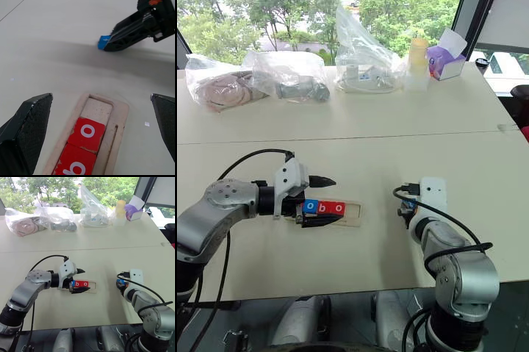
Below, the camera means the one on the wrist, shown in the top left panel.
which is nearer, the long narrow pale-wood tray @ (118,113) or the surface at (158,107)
The surface at (158,107)
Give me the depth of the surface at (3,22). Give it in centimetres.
28 cm
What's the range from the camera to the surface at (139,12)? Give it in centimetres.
20 cm
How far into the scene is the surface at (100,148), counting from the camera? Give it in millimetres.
142 mm
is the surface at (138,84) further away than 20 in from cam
No
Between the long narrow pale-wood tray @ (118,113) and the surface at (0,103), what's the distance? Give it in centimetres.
14 cm
